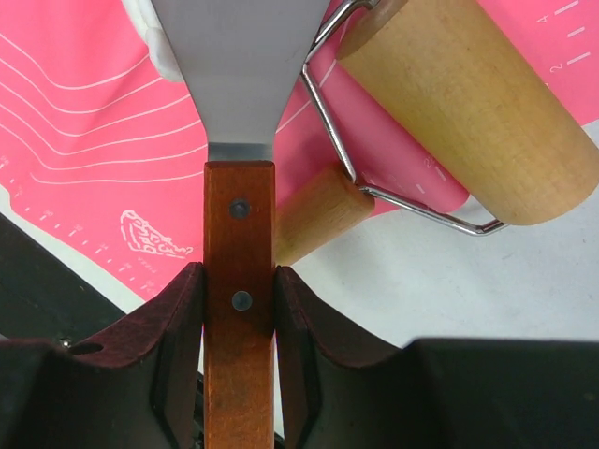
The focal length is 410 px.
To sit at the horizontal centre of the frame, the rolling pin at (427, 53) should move left.
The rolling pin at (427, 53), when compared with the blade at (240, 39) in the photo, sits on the right.
